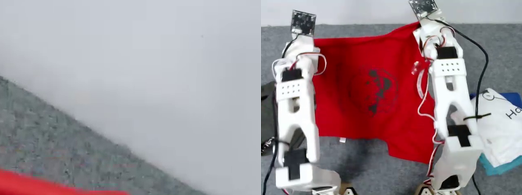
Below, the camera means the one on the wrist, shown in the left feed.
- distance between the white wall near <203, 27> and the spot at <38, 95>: 15 cm
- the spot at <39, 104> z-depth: 34 cm
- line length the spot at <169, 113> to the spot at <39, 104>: 11 cm
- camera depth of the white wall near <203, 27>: 28 cm
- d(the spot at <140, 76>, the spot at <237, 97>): 8 cm
